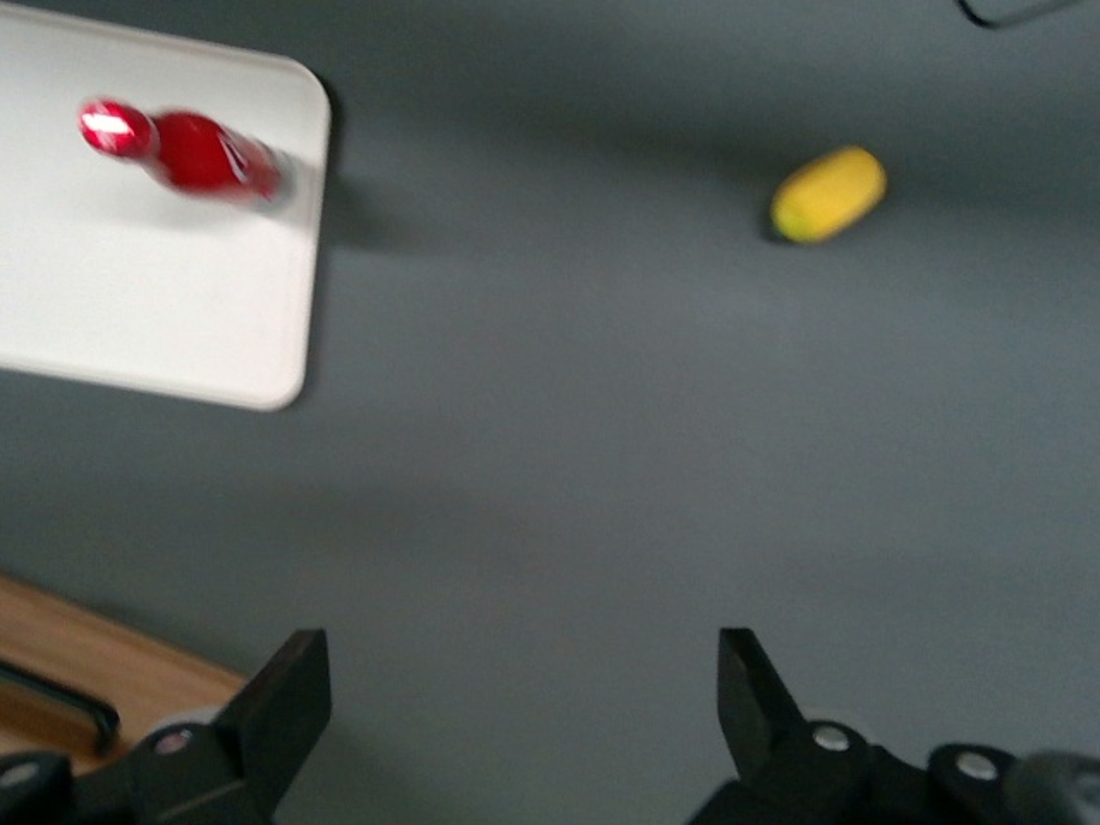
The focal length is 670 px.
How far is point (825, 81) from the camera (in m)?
0.52
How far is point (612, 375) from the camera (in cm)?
55.7
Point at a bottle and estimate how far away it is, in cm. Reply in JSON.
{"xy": [196, 155], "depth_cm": 39.1}
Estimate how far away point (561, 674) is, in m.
0.60
